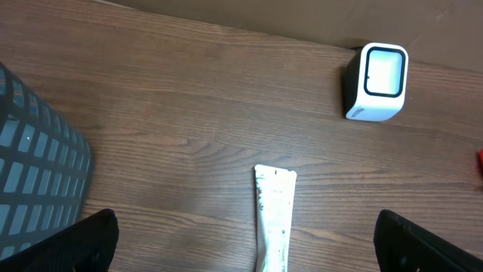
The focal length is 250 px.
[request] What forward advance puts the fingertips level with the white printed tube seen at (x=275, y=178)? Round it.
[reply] 27 cm
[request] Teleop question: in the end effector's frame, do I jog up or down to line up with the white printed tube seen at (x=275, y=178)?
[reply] down
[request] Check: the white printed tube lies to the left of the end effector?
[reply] no
